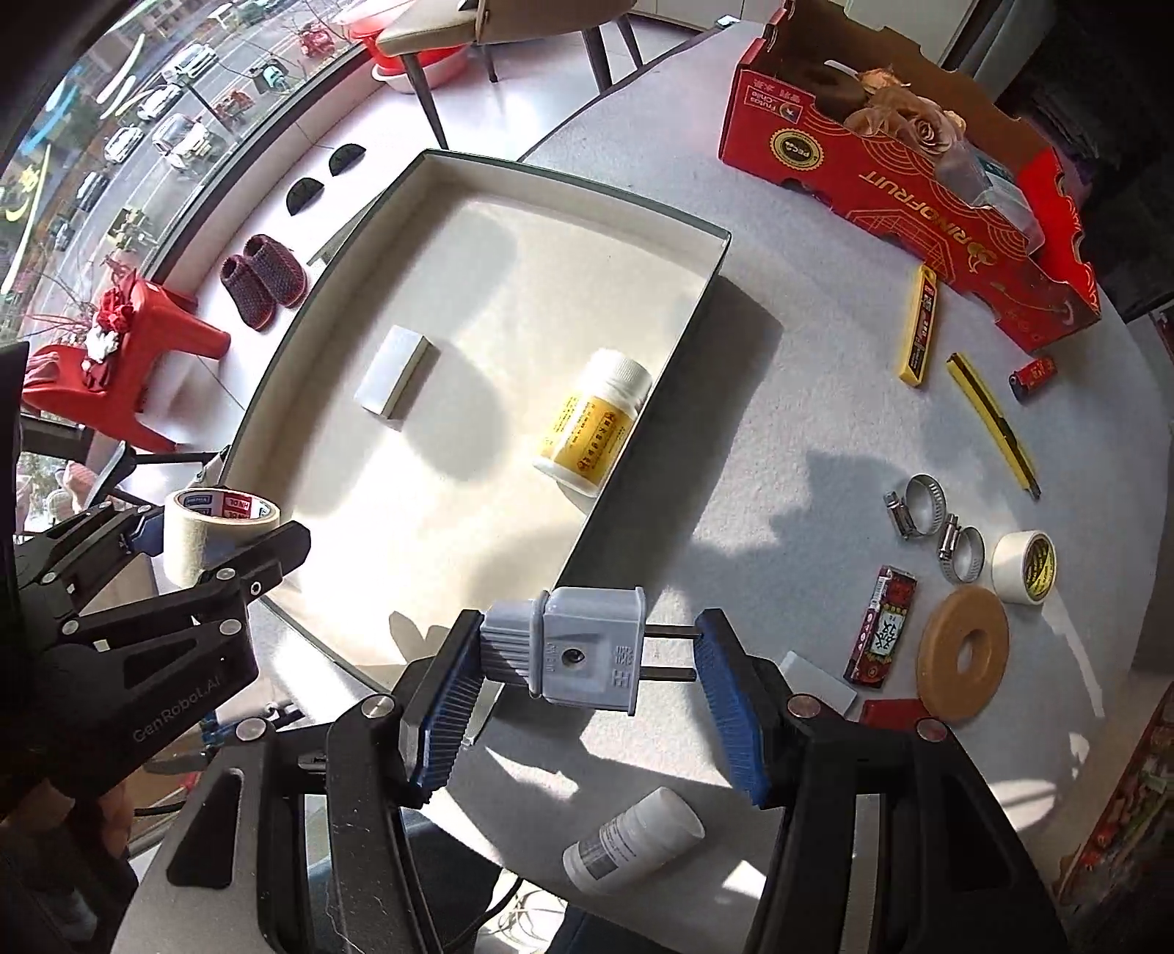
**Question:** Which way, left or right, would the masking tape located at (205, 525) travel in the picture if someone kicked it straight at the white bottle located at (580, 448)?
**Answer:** Right.

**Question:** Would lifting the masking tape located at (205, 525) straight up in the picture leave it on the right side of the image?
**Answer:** No.

